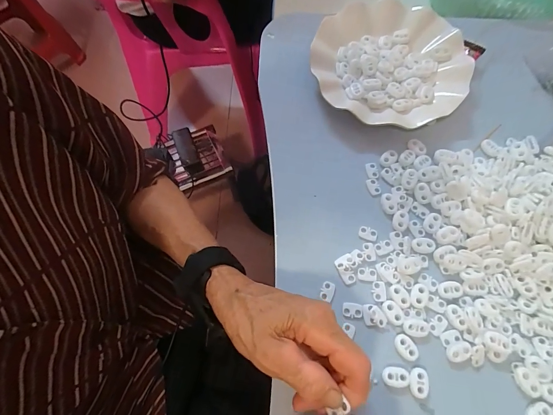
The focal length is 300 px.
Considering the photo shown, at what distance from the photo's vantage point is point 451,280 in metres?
0.277

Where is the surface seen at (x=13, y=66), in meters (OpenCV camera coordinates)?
(-0.171, -0.091, 0.193)

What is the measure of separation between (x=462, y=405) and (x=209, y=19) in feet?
2.695

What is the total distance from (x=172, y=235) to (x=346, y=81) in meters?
0.260

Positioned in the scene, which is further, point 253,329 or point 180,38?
point 180,38

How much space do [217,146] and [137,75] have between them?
407 mm

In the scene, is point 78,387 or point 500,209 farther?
point 500,209

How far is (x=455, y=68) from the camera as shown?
0.345 meters

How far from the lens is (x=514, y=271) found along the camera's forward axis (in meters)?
0.273

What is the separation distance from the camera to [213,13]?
69.6 cm

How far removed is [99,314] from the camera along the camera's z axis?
266mm

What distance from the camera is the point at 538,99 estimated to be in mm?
345

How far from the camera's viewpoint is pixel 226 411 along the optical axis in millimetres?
372

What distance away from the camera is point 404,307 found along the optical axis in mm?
268

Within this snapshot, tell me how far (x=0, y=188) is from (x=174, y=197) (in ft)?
0.469

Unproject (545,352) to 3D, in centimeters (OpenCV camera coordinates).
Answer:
(22.9, 12.3, 25.3)

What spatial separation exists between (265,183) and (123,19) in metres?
0.656

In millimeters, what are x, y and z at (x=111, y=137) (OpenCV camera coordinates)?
(-167, -71, 299)

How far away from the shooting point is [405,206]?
305mm

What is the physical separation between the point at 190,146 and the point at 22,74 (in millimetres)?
741

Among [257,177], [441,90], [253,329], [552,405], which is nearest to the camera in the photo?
[253,329]

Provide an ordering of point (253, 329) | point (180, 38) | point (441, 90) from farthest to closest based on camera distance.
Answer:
point (180, 38) > point (441, 90) > point (253, 329)

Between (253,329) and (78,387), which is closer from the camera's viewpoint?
(253,329)
